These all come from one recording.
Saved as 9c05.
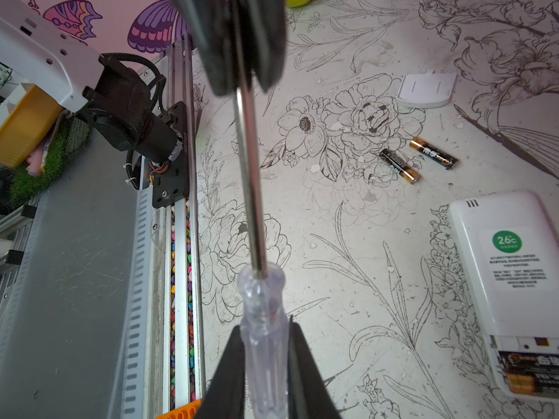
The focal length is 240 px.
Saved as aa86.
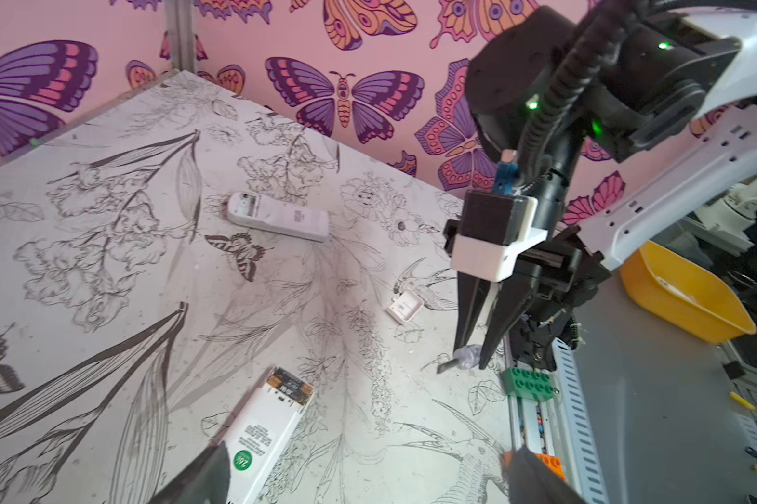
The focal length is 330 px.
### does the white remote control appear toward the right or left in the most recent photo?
left

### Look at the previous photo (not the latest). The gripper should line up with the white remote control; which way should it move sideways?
right

